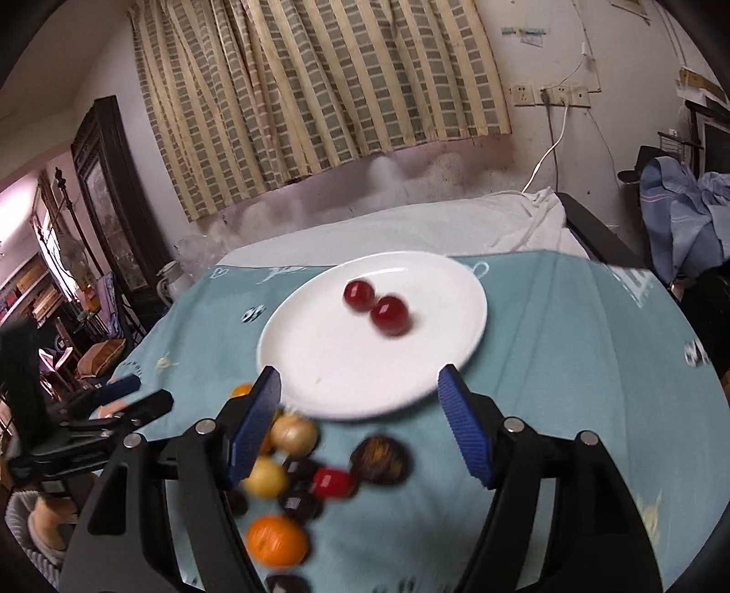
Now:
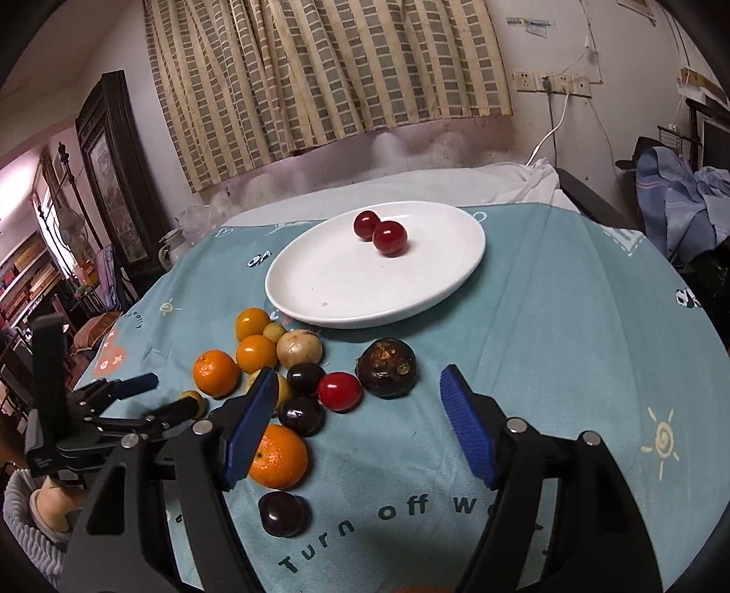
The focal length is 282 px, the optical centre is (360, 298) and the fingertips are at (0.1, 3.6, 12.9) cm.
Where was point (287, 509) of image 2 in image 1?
[290, 587]
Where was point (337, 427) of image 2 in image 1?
[333, 514]
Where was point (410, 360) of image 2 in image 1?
[404, 458]
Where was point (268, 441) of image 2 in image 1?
[269, 529]
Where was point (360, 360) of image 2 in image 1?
[353, 456]
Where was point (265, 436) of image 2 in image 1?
[266, 528]
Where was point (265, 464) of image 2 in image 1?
[268, 549]
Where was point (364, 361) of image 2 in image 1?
[357, 458]
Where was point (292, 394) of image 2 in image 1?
[289, 482]
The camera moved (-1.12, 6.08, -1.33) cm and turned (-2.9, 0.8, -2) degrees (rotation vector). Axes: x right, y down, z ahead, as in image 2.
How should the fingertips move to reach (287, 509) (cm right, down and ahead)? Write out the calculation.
Same point in image 1: (290, 587)
Lens distortion: too large to triangulate
Depth by eye ≈ 12.5 cm
Right of the camera ≈ -4.3 cm
Down from the camera ≈ 12.3 cm
Offset = (right, down, depth) - fingertips = (-4.3, 12.3, 12.5) - (0.1, 3.6, 12.9) = (-4.4, 8.7, -0.4) cm
Would closing now pinch that exact spot? no
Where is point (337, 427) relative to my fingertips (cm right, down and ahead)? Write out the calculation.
Same point in image 1: (333, 514)
Lens distortion: too large to triangulate
Depth by eye ≈ 18.4 cm
Right of the camera ≈ -1.7 cm
Down from the camera ≈ 9.2 cm
Offset = (right, down, depth) - fingertips = (-1.7, 9.2, 18.4) - (0.1, 3.6, 12.9) = (-1.8, 5.6, 5.5) cm
Would closing now pinch that exact spot? no
